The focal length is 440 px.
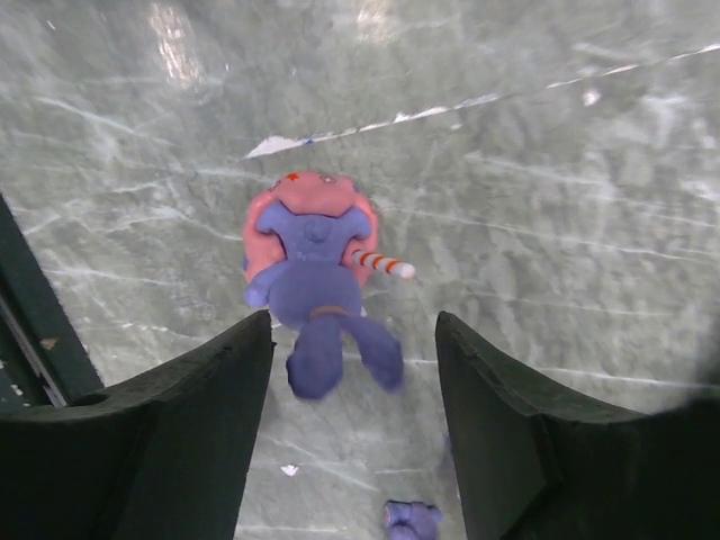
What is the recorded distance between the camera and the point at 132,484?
6.2 cm

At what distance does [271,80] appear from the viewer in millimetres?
178

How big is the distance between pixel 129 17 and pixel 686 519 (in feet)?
0.69

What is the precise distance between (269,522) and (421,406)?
0.12 m

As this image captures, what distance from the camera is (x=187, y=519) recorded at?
3.23 inches

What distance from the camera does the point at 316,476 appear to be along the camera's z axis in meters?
0.26

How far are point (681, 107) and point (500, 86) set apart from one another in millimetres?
87

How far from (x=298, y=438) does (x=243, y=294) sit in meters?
0.09

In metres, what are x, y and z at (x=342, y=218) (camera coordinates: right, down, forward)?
(-0.011, -0.020, 0.182)

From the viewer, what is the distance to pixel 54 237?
7.55 inches

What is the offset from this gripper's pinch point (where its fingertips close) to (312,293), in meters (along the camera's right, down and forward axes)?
(-0.014, -0.010, 0.004)

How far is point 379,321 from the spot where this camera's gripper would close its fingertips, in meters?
0.07

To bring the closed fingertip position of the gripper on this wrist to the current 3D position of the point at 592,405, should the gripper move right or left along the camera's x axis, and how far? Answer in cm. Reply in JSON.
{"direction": "right", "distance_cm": 4.3}

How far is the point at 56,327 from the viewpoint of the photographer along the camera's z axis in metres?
0.21

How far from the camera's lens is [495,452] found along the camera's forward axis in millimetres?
76

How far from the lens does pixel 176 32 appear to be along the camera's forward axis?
0.17m

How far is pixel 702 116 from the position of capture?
0.20 meters

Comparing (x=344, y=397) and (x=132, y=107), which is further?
(x=344, y=397)

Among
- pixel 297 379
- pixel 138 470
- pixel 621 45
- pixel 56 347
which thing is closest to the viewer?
pixel 138 470

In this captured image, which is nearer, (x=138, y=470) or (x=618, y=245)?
(x=138, y=470)

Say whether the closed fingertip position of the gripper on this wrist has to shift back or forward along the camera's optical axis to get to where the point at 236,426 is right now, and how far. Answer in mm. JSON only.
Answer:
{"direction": "back", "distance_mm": 41}

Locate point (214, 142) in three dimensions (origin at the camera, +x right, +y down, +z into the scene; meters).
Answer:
(-0.065, -0.052, 0.184)

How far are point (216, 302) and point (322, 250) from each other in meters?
0.07

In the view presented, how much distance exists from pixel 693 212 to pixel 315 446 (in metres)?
0.23

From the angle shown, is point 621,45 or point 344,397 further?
point 344,397

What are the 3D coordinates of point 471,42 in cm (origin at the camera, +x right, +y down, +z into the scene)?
(4.3, -9.3, 18.1)

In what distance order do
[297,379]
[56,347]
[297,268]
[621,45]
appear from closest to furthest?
[297,379], [297,268], [621,45], [56,347]
